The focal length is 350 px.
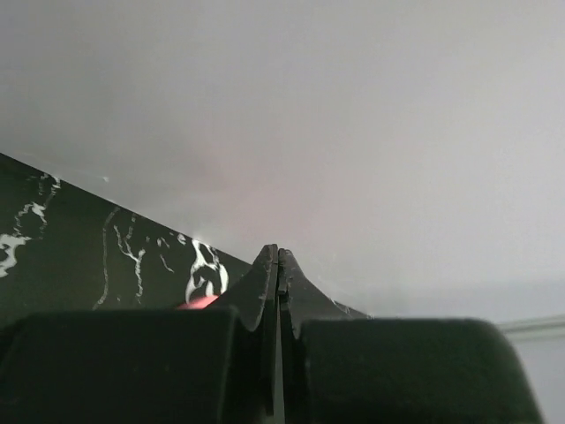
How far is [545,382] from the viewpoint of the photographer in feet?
1.993

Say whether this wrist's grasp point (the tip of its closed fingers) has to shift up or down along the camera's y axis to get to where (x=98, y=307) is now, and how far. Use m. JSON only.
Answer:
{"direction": "down", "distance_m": 0.027}

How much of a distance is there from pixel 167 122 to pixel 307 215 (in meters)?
0.110

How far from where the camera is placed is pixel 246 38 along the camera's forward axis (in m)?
0.111

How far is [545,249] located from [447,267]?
8.1 cm

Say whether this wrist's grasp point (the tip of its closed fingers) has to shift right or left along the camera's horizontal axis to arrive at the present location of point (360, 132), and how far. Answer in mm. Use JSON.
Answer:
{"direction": "right", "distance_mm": 36}

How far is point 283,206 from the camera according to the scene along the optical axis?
214mm

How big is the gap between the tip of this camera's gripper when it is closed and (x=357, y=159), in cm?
6.5

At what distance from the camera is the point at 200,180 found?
0.185 meters

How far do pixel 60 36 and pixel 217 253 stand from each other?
17.8cm

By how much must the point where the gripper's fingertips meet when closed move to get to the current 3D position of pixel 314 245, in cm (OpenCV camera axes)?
(2.6, 0.4, 12.3)

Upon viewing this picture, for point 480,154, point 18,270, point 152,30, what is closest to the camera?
point 152,30

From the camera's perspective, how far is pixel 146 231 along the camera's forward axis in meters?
0.211

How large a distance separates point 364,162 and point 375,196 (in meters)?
0.039

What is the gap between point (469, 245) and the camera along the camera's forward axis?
283 millimetres

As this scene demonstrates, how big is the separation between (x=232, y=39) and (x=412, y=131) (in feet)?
0.287

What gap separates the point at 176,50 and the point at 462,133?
0.411 feet

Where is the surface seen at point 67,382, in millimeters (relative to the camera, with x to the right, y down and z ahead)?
(-19, 15, 30)

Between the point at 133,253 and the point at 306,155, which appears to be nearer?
the point at 306,155

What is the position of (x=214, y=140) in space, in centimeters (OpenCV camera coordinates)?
(-3.2, -3.4, 15.6)

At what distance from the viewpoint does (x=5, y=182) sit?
15.3 cm

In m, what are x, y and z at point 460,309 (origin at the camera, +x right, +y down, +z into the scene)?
(0.278, 0.148, 0.537)

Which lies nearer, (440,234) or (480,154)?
(480,154)

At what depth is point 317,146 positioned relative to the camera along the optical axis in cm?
16.1

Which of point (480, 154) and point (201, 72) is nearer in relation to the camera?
point (201, 72)

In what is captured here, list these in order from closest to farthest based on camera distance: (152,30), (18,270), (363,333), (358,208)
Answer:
(363,333), (152,30), (18,270), (358,208)

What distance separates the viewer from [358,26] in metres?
0.108
